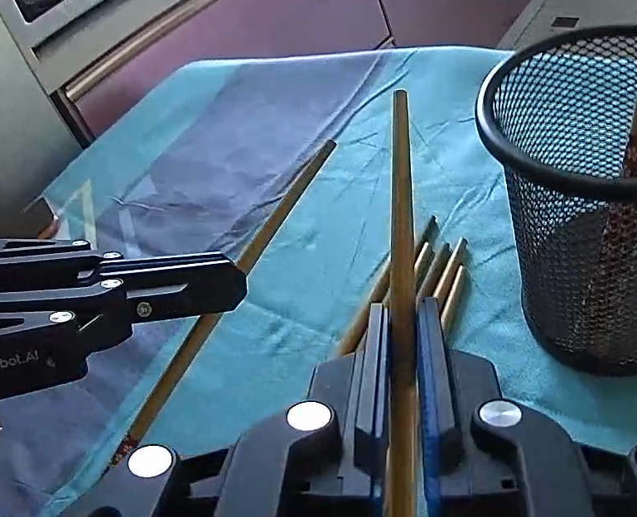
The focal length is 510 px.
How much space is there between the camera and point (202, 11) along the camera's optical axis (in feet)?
2.230

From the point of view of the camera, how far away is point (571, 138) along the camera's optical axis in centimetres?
14.8

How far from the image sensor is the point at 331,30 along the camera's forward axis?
0.895m

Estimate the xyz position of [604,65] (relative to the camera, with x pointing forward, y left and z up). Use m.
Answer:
(0.136, -0.091, 0.061)

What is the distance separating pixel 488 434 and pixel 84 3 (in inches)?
34.33

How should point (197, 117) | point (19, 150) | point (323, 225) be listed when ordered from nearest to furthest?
point (323, 225) < point (197, 117) < point (19, 150)

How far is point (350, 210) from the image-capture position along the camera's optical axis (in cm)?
25.7

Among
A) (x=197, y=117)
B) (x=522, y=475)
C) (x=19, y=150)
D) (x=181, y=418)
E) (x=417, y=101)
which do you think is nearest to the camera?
(x=522, y=475)

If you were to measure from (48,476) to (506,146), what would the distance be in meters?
0.247

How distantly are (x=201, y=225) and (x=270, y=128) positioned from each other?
0.091 meters

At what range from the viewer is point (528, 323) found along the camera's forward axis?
0.175m

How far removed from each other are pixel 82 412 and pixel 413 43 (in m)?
1.120

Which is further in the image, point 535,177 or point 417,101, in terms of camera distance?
point 417,101

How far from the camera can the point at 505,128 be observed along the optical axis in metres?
0.129

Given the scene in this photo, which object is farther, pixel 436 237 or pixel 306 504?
pixel 436 237

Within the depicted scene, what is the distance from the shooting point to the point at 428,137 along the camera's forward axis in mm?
272

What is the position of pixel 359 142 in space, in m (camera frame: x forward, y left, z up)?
(0.293, -0.024, 0.068)

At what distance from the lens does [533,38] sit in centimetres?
159.3

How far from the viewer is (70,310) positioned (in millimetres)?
126

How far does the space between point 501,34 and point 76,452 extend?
1696 millimetres

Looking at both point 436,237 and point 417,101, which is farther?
point 417,101

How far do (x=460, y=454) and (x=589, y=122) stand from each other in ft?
0.410

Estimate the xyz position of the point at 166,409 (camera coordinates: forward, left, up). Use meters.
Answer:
(0.214, 0.069, -0.068)
